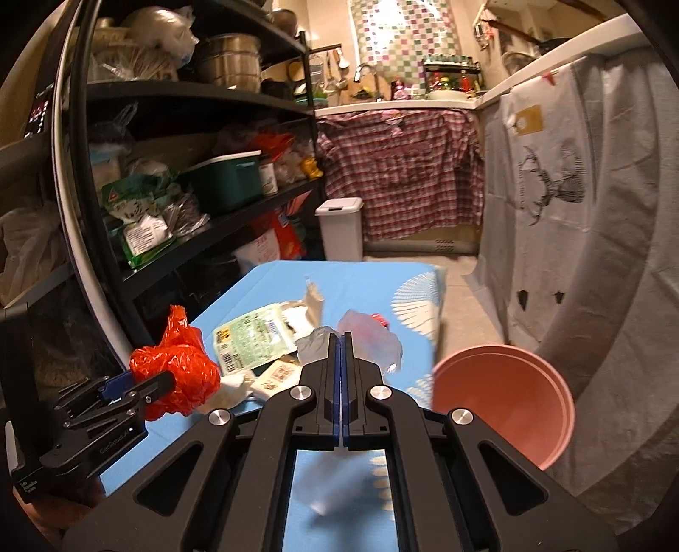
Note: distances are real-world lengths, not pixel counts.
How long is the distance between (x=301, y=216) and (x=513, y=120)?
1.09 m

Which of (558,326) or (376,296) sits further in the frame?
(376,296)

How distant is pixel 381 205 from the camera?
127.4 cm

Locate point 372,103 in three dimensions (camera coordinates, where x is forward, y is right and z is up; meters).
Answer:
(1.054, 0.163, 0.850)

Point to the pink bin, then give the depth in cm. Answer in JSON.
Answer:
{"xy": [500, 399], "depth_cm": 38.7}

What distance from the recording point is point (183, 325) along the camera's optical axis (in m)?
0.23

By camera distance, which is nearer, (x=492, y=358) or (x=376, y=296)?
(x=492, y=358)

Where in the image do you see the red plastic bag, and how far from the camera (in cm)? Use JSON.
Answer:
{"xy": [178, 370], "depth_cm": 17.9}

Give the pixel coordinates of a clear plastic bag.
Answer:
(374, 340)

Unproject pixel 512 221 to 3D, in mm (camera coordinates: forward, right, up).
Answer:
(620, 502, 166)

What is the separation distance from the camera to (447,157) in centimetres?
107.1

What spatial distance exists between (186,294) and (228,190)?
0.32m

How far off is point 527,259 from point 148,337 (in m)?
0.86

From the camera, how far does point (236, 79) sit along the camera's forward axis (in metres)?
0.68

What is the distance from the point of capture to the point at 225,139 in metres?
0.82

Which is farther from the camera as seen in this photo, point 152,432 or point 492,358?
point 492,358

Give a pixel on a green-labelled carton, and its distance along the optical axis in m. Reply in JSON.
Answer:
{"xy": [255, 340], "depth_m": 0.369}

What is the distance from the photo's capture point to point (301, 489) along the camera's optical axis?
19.7cm

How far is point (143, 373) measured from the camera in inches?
6.28

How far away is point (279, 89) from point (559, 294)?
1247 mm

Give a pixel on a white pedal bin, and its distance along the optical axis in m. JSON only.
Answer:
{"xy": [342, 229], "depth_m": 1.178}

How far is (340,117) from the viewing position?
43.79 inches
